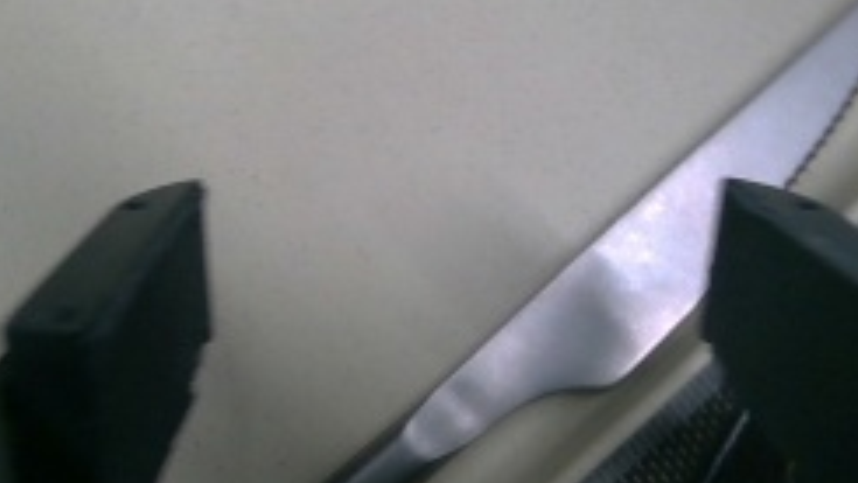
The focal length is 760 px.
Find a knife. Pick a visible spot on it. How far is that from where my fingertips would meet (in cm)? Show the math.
Where the fingertips would meet: at (447, 229), depth: about 11.2 cm
Knife: at (586, 330), depth: about 14.0 cm
Forward = object depth - fingertip depth = 14.0 - 11.2 = 2.8 cm
Right of the fingertips: about 2.8 cm
Down from the fingertips: about 2.0 cm
Straight-line distance = sqrt(forward^2 + right^2 + down^2) = sqrt(2.8^2 + 2.8^2 + 2.0^2) = 4.4 cm
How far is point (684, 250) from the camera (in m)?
0.142
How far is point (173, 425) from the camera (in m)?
0.083
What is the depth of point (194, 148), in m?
0.151
